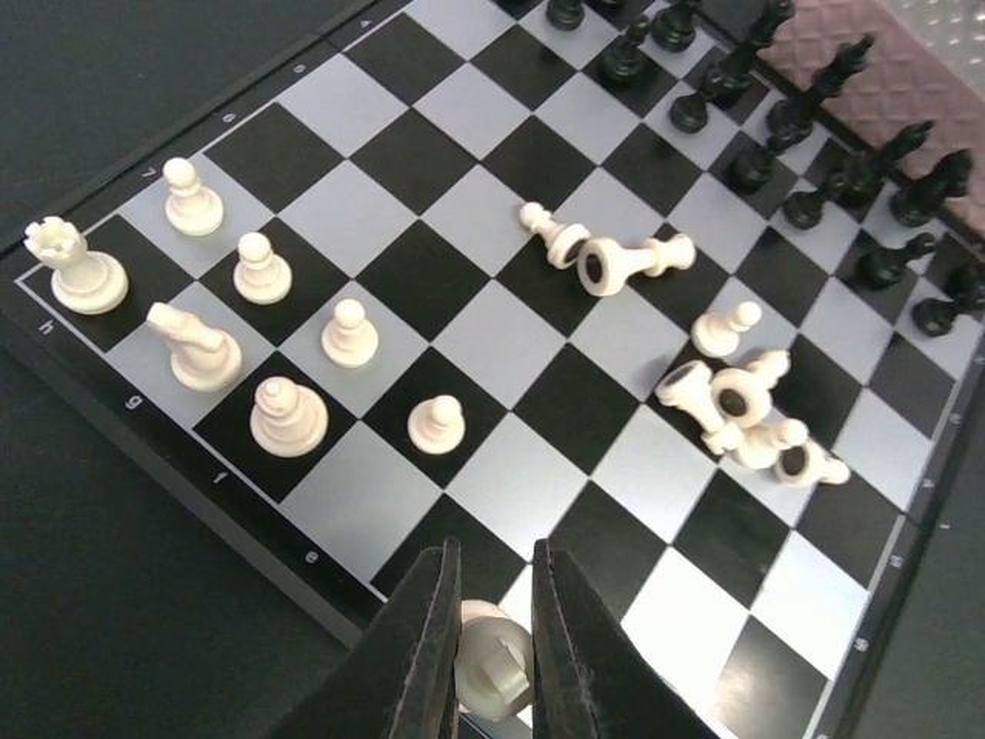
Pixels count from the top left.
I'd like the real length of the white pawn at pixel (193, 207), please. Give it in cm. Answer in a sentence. I make the white pawn at pixel (193, 207) about 2.2 centimeters.
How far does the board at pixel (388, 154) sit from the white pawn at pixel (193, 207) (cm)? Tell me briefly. Straight line: 6.5 centimeters.
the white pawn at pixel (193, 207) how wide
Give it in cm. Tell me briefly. Something like 1.5 centimeters.
